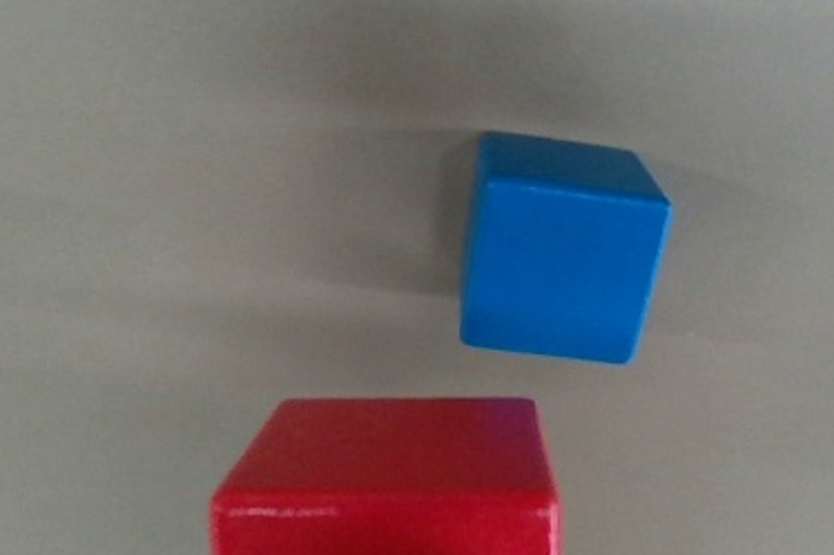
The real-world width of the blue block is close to 5.1 cm.
